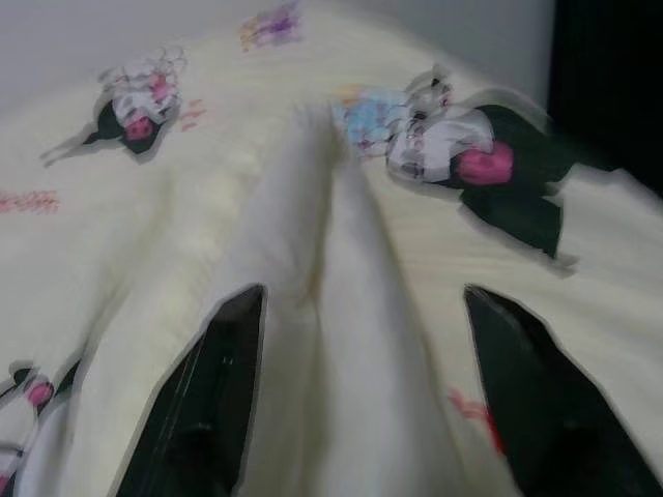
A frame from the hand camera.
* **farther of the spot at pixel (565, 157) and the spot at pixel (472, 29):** spot at pixel (472, 29)
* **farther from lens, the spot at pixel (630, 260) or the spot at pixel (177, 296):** spot at pixel (630, 260)
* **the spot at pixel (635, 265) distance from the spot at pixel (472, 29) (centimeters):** 79
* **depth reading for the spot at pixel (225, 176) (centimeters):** 20
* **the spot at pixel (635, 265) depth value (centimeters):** 22
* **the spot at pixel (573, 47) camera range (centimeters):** 84
